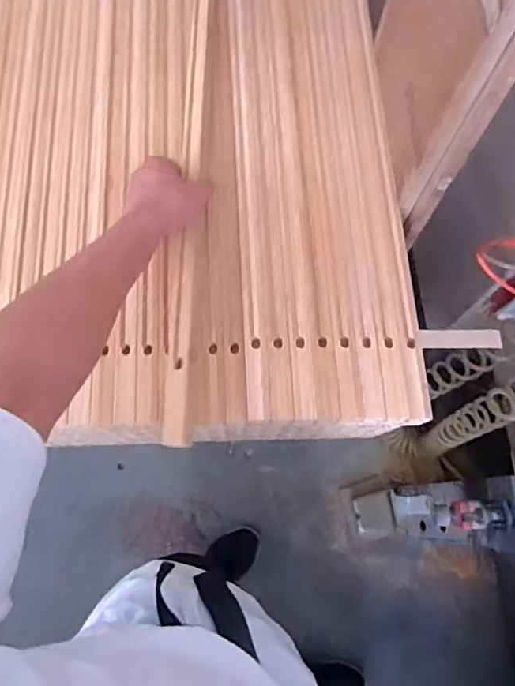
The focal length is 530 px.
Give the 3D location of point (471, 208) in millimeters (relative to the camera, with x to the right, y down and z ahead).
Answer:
(452, -285, 1111)

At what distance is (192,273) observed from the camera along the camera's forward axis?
58.9 cm

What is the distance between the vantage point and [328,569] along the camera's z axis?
1.379 meters

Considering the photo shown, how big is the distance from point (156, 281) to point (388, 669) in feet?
4.014

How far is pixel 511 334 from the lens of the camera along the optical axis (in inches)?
34.77

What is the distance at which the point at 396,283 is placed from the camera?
0.605 m

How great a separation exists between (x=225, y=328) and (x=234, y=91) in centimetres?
32.5

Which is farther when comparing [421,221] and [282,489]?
[282,489]

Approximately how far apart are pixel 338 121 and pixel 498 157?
0.501 metres

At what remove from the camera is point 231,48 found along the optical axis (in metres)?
0.716

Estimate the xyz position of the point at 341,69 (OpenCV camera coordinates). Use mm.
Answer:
(114, -370, 708)

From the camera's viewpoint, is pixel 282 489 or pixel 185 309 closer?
pixel 185 309

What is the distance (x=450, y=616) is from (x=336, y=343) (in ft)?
3.734

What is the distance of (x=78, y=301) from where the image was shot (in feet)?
1.365

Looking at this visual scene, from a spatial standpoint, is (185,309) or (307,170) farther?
(307,170)

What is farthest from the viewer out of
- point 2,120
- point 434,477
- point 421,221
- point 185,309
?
point 434,477

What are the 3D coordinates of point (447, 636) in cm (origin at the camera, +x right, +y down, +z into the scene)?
(48.3, 74.6, 136.6)

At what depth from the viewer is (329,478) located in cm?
142.8

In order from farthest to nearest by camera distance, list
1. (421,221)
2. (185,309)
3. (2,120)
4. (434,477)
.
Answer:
(434,477) > (2,120) > (421,221) > (185,309)

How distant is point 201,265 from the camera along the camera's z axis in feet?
2.036

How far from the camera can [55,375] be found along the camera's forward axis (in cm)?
38.4

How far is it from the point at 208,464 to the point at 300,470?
0.249 metres

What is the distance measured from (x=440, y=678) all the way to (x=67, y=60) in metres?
1.557
